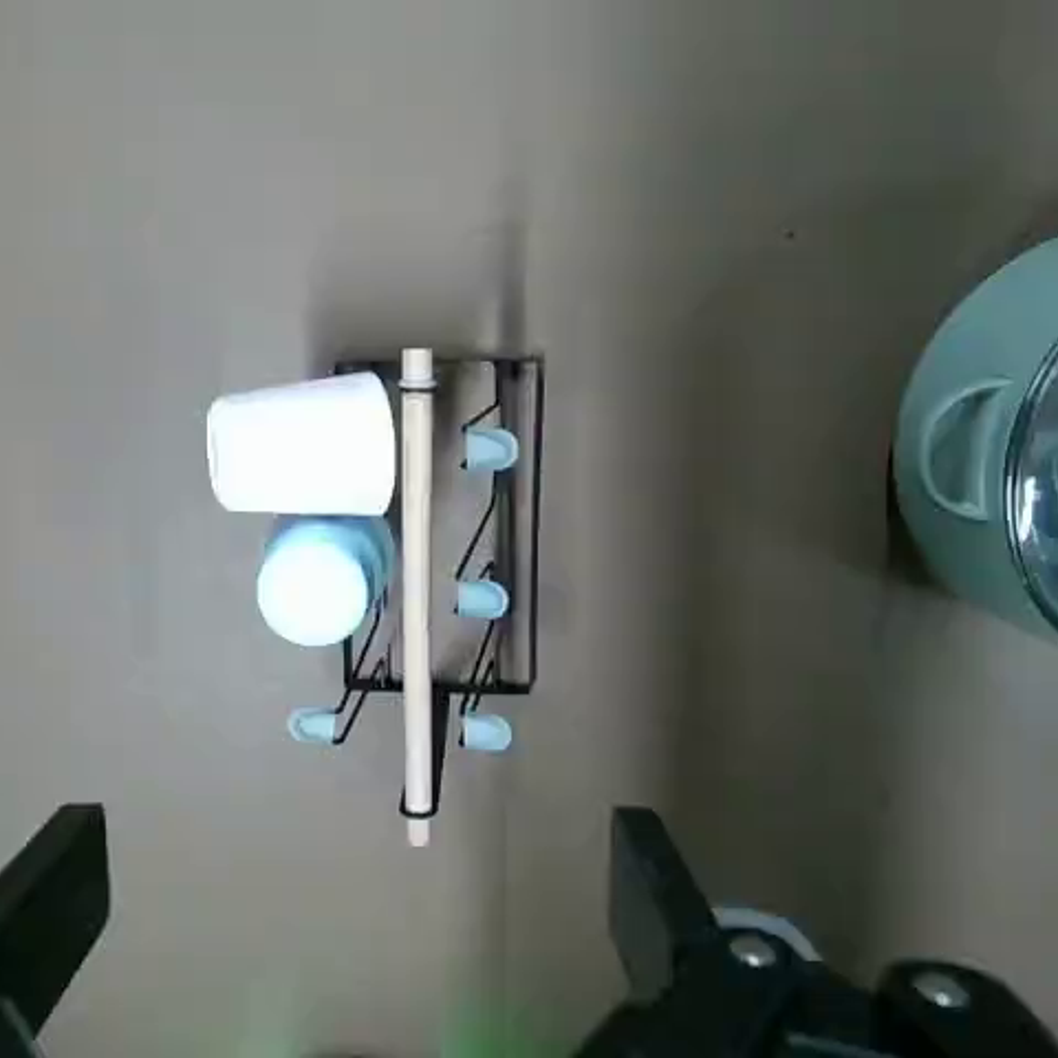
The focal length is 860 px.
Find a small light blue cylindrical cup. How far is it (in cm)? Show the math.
Location: (325, 571)
Endpoints: (326, 516), (326, 644)
Apparent size = 644 - 516 = 128 px
True size ≈ 6.5 cm
Depth = focal length · true size / apparent size = 860 · 6.5 / 128 = 43.7 cm
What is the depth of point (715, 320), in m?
0.536
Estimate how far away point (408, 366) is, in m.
0.384
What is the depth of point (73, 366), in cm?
57.4
